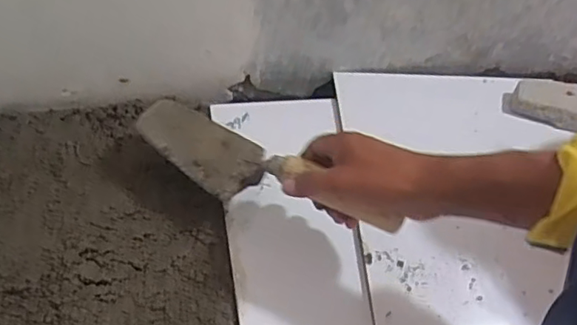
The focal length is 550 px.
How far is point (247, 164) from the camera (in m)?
0.533
